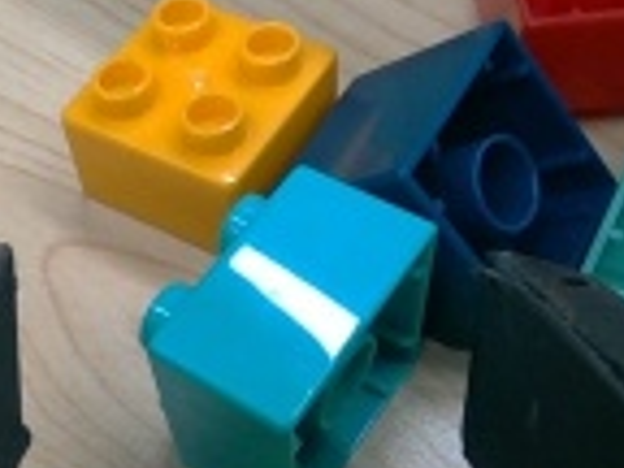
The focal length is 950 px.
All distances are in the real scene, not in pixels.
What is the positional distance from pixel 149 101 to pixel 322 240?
0.044 meters

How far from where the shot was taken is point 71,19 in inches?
7.20

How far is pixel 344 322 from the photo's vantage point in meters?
0.104

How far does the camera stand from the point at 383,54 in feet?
0.572

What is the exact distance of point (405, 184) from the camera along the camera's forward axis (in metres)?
0.118

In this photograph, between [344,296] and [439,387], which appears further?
[439,387]

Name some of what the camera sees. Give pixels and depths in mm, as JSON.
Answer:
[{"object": "cyan brick", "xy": [292, 340], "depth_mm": 103}, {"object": "dark blue brick", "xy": [478, 171], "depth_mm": 128}, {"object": "orange brick", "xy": [197, 106], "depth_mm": 137}]

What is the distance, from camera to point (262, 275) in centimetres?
10.8

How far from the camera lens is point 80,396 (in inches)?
5.23

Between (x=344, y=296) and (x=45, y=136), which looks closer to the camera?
(x=344, y=296)

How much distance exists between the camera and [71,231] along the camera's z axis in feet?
0.496

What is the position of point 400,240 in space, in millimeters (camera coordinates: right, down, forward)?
(10, 1, 110)

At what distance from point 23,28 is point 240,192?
0.075 meters

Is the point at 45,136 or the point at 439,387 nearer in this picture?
the point at 439,387

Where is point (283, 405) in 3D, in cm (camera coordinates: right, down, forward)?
(-0.3, 1.8, 9.8)

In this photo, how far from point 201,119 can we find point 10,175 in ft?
0.136

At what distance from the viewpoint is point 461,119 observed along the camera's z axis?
134 mm
